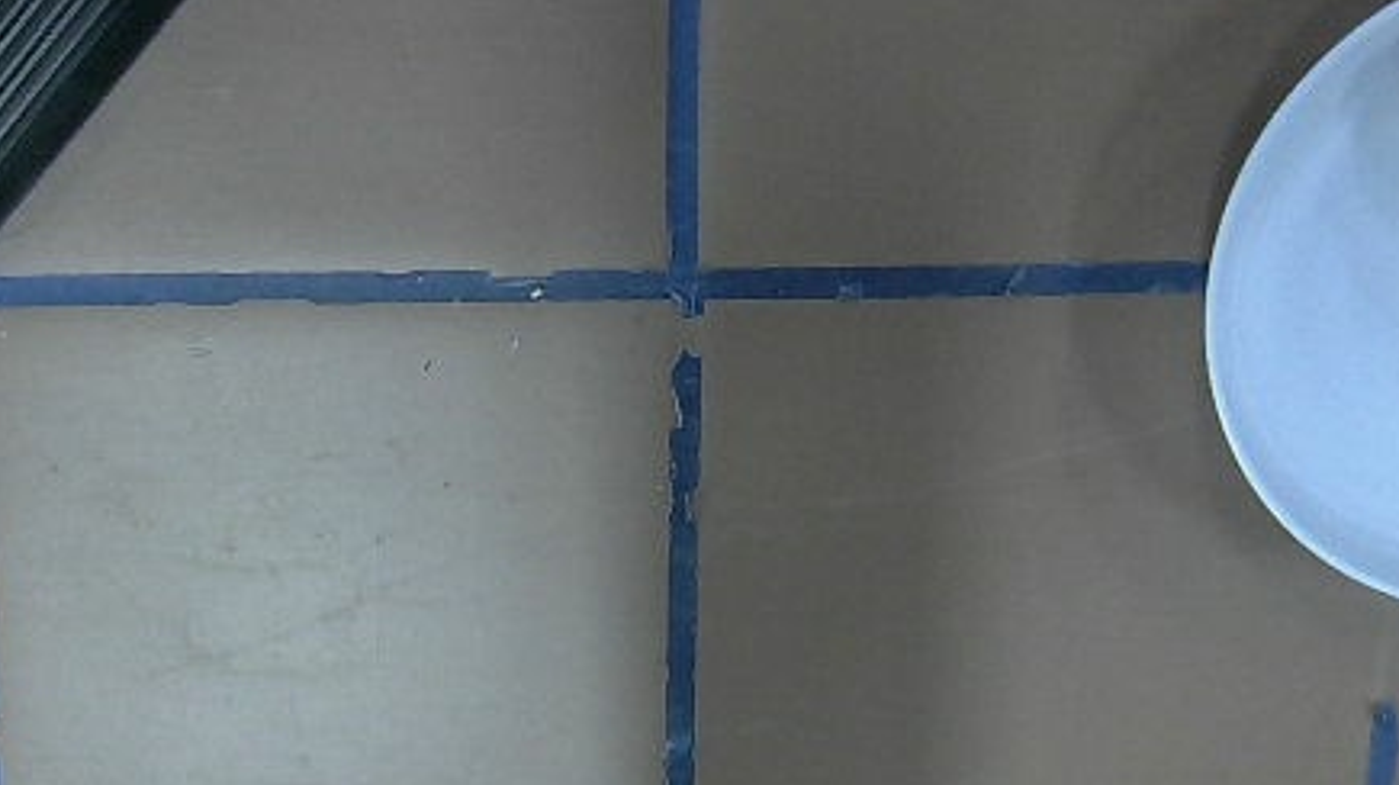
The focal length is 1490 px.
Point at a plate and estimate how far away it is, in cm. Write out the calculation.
Position in the image: (1365, 326)
Opposite edges: (1365, 24), (1365, 580)
Span in pixels = 580 - 24 = 556 px
Physical span ≈ 17.0 cm
Depth = focal length * physical span / span in pixels = 1490 * 17.0 / 556 = 45.6 cm
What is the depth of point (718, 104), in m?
0.469
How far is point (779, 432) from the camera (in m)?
0.491
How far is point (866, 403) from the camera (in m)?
0.488
